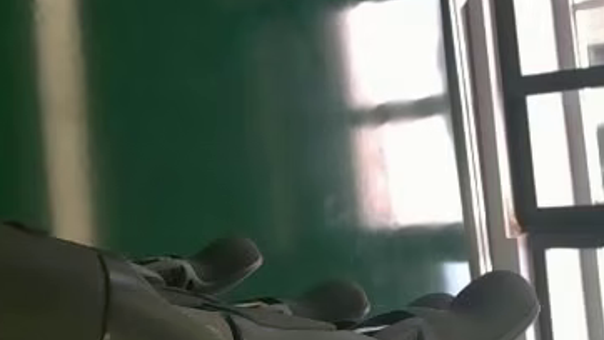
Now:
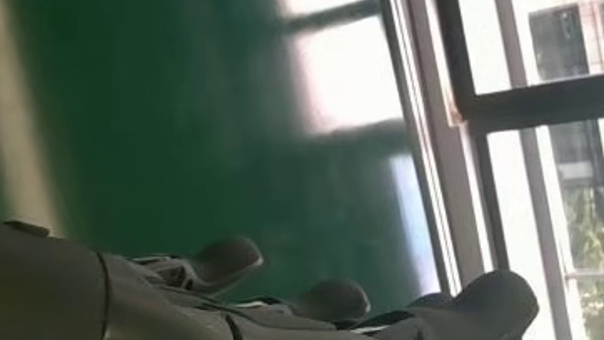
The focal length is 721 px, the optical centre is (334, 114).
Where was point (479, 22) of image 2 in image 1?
[546, 132]
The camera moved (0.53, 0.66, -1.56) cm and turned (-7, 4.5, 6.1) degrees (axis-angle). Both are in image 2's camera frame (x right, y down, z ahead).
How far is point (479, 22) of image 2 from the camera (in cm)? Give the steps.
In image 1: (546, 132)
Lens distortion: small
With the camera's turn undone = (546, 132) rotated by (7, -4.5, -6.1) degrees = (483, 25)
Disparity in x = 483 - 479 = 4 px, too small to triangulate
Depth by eye ≈ 305.5 cm
